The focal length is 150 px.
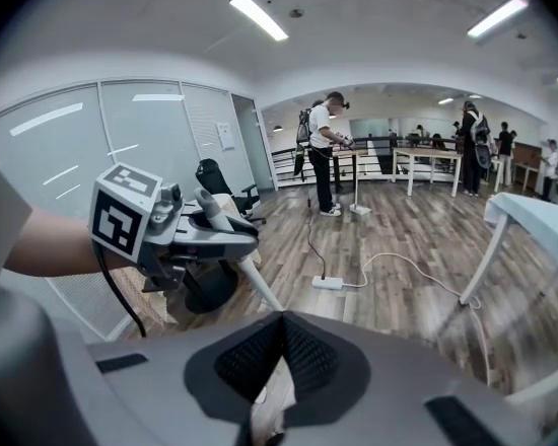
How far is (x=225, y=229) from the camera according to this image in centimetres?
18.4

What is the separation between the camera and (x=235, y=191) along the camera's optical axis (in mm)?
2683

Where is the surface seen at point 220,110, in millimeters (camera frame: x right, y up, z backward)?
(-985, 1902, -2220)

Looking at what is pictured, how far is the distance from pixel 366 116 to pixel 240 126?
3260 mm

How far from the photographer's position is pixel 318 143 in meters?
1.641

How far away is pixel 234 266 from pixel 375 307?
1.347m

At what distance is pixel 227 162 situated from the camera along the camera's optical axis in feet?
8.067

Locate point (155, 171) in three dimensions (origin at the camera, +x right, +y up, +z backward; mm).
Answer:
(-1371, 591, -1425)

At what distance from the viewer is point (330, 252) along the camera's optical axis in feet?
4.607

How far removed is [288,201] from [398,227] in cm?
200.4

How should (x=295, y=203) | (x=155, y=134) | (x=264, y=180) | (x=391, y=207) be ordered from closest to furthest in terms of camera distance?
(x=155, y=134)
(x=391, y=207)
(x=295, y=203)
(x=264, y=180)

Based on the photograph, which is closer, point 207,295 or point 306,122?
point 207,295

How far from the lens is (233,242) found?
0.551ft

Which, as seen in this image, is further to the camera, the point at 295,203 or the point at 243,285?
the point at 295,203

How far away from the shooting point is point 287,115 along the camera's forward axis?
4.100 meters

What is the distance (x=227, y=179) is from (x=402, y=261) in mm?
2602

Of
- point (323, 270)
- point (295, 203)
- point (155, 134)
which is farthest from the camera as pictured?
point (295, 203)

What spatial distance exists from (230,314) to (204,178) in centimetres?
150.1

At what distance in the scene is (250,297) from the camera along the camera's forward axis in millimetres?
1148

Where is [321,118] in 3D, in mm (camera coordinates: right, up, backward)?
(444, 1145, -1465)

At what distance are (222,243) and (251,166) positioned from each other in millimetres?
3491

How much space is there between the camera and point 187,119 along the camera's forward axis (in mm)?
1704

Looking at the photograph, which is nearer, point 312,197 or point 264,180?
point 312,197
